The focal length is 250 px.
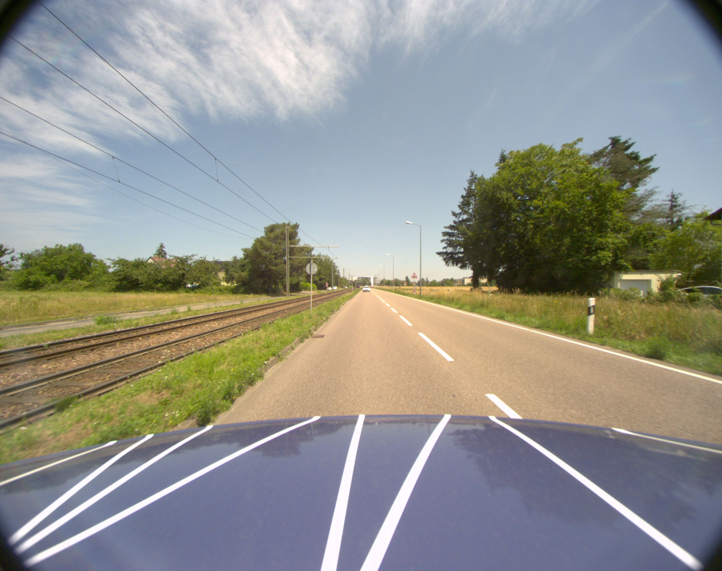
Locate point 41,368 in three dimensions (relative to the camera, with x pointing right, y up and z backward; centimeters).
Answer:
(-788, -195, -621)

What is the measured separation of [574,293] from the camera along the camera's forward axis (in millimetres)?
23265

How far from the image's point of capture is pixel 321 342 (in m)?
7.80

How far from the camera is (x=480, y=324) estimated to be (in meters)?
10.1

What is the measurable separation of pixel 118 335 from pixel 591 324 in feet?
52.1

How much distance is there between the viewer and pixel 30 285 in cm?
4934

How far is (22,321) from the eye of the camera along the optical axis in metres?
13.4

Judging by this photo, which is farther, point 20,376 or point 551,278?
point 551,278

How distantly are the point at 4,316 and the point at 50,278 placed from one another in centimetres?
5789

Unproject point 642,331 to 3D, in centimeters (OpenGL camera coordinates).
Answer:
(733, -112, -663)

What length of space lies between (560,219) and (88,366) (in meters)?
28.9

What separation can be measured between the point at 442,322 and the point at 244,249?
46301mm

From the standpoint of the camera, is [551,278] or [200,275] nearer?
[551,278]

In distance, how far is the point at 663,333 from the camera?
627 cm

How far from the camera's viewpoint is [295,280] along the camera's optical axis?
202 feet

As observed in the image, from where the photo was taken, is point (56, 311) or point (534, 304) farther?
point (56, 311)

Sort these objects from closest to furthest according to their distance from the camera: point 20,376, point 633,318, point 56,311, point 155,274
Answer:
point 20,376 < point 633,318 < point 56,311 < point 155,274

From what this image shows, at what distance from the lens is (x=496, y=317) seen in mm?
11135

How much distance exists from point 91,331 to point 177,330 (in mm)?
2976

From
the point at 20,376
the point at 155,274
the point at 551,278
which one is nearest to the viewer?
the point at 20,376

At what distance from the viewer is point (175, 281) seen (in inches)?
1836

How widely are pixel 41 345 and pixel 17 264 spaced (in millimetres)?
81992

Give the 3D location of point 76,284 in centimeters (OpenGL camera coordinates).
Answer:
(-5696, 73, -5051)
